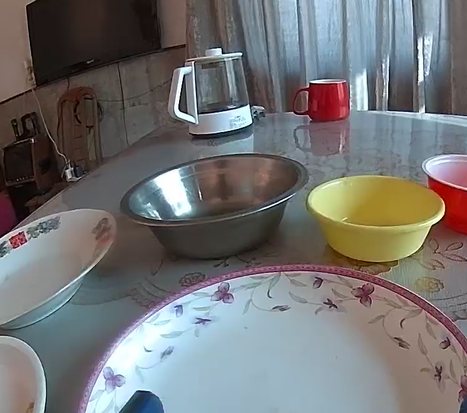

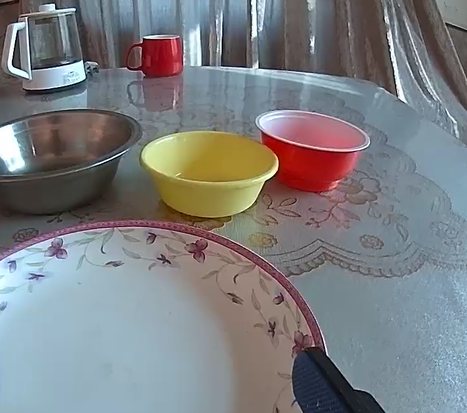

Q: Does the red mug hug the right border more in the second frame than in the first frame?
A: no
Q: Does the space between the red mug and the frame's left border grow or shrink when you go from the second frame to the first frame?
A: grow
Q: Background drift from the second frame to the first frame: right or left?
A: right
